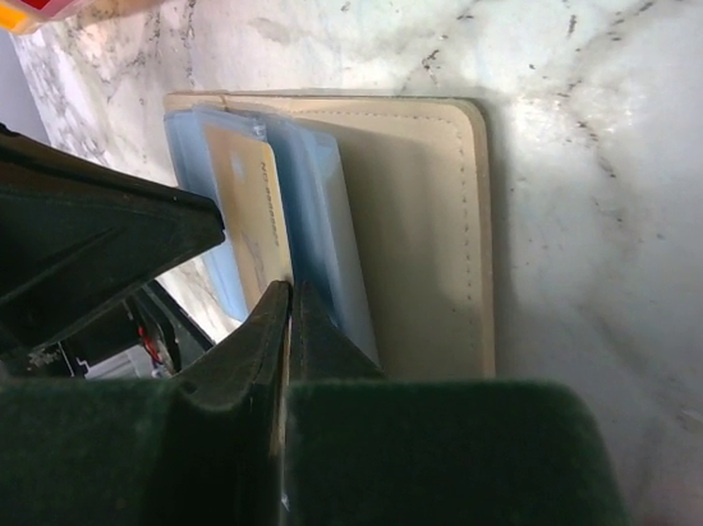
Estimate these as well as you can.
(1) If the camera pans left, does the gold card near x=244, y=170 leave the frame earlier or later than whatever is at the centre right now?
Solution: later
(2) With a barrier placed midway between the gold card near x=244, y=170 and the tan wallet near x=412, y=152, which side of it in the image, left or right, would the arm reach to grab the tan wallet near x=412, y=152?
Solution: right
